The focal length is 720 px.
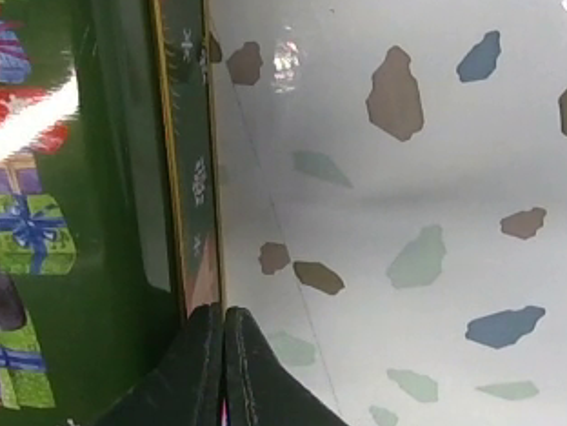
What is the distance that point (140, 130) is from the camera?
11.1cm

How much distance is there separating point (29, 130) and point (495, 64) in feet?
0.307

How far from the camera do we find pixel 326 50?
0.505 ft

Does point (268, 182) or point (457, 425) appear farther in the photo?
point (457, 425)

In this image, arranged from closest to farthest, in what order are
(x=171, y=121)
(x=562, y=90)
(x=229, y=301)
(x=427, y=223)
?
1. (x=171, y=121)
2. (x=562, y=90)
3. (x=427, y=223)
4. (x=229, y=301)

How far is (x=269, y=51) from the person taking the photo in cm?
15.6

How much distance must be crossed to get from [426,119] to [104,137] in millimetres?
78

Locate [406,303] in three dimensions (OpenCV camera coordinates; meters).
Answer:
(0.031, 0.023, 0.183)

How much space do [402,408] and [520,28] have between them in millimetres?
108

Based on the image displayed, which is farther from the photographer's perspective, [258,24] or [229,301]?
[229,301]

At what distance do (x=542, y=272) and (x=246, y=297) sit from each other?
0.074 metres

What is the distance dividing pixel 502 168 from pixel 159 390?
0.098 metres

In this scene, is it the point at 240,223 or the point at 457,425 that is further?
the point at 457,425

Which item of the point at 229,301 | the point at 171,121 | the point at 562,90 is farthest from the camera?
the point at 229,301

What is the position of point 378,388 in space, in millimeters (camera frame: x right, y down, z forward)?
(26, 49, 200)

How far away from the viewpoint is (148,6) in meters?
0.106

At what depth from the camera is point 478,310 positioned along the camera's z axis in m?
0.181

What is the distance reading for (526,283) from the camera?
0.571 feet

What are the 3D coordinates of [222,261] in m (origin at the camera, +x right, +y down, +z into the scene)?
(-0.016, 0.013, 0.187)

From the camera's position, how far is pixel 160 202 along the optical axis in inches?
4.79

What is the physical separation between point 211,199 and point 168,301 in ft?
0.136

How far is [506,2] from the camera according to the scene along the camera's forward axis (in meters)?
0.143

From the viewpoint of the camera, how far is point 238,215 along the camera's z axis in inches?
7.06
